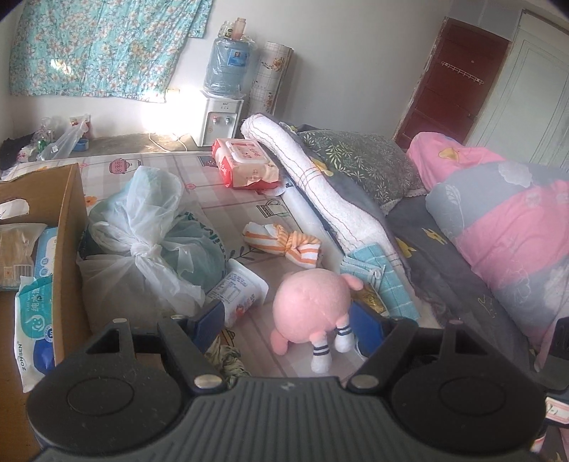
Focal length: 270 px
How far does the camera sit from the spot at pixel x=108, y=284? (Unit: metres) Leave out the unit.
0.225
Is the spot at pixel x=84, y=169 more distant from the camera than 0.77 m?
no
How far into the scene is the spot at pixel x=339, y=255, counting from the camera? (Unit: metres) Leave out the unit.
0.456
